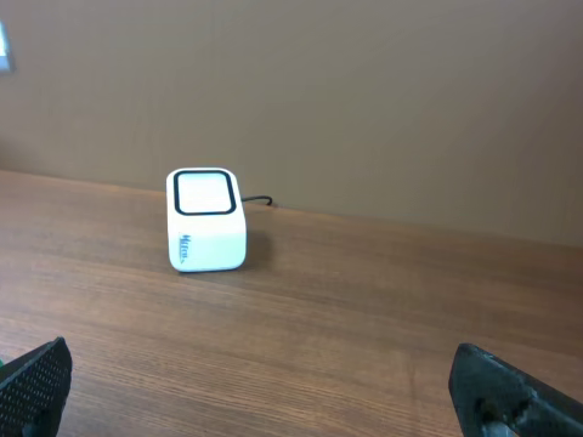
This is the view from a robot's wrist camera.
Question: Which has the lower depth value, the point at <124, 373> or the point at <484, 408>?
a. the point at <124, 373> b. the point at <484, 408>
Answer: b

Question: Distance from camera to the point at <579, 89> minus distance to the point at <282, 282>: what is it?
a. 7.2cm b. 11.3cm c. 17.7cm
Answer: a

Question: At what distance from the camera does the point at <482, 105> appear?
a. 36.2cm b. 81.8cm c. 122.9cm d. 54.4cm
Answer: d

Question: At what distance from the camera does the point at <129, 264> appear?
a. 91.4cm b. 45.2cm
Answer: b

Question: How far is it from the point at <282, 282> over to the point at <482, 105>?
a. 16.9cm b. 36.0cm c. 3.7cm d. 7.9cm
Answer: b

